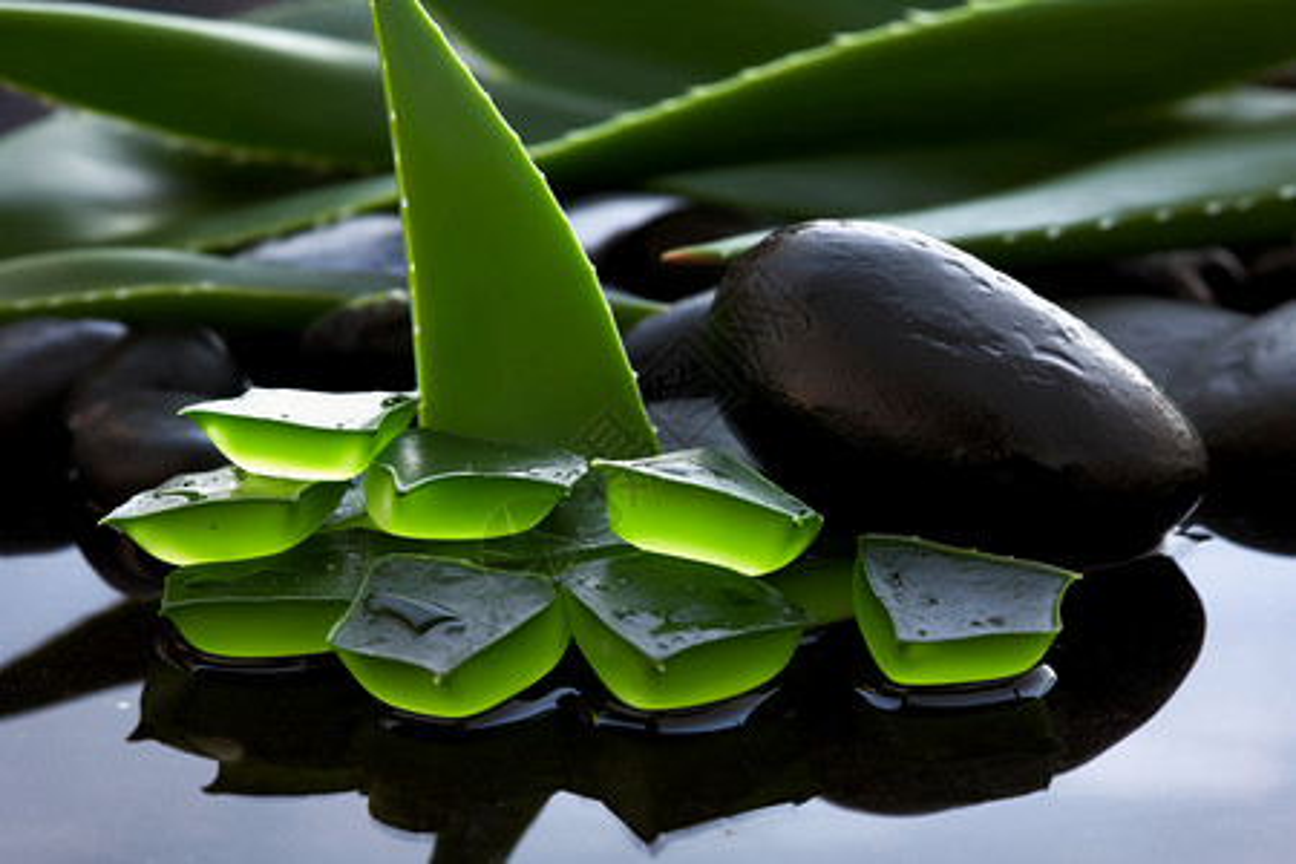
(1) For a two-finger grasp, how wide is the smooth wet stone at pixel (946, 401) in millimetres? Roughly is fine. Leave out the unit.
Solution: 44
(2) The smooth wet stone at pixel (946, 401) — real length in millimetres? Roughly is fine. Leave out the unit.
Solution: 83
